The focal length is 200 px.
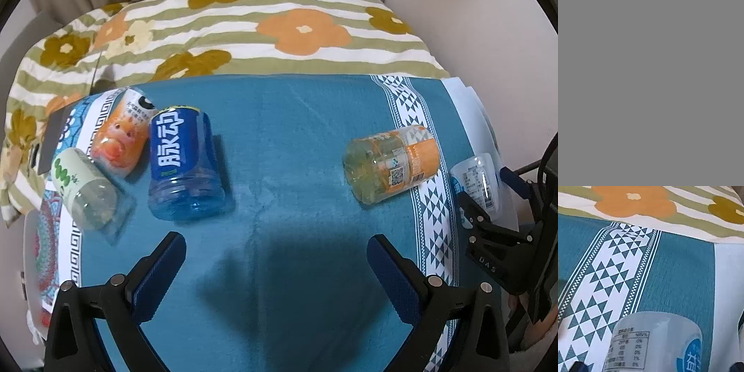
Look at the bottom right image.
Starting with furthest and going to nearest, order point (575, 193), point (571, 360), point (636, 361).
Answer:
1. point (575, 193)
2. point (571, 360)
3. point (636, 361)

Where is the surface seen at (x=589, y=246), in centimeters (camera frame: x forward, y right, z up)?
(21.4, -6.7, 3.7)

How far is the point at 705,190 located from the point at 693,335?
2.792 ft

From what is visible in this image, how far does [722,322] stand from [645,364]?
10.6 cm

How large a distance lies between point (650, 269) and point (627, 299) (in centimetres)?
4.4

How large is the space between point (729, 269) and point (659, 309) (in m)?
0.101

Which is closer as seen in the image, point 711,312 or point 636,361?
point 636,361

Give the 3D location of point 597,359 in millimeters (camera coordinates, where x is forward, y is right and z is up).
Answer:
(144, -42, -61)

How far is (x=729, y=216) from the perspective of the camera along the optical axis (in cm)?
69.7

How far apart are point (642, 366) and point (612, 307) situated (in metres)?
0.089

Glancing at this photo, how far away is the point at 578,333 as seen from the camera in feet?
0.502

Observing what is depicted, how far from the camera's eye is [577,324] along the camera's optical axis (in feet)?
0.517

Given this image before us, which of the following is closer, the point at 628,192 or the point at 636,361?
the point at 636,361

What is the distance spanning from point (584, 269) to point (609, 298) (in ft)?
0.133

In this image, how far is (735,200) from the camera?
2.832 feet

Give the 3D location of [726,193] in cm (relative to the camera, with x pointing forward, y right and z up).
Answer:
(89.0, 35.8, 43.2)

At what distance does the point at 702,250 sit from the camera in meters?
0.256

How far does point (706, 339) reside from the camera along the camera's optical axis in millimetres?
173

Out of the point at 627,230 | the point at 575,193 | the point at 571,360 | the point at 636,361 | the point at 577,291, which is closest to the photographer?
the point at 636,361

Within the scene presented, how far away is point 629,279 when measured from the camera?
200 millimetres

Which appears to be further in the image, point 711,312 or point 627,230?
point 627,230

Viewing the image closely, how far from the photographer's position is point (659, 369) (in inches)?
3.64

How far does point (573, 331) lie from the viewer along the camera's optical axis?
153mm
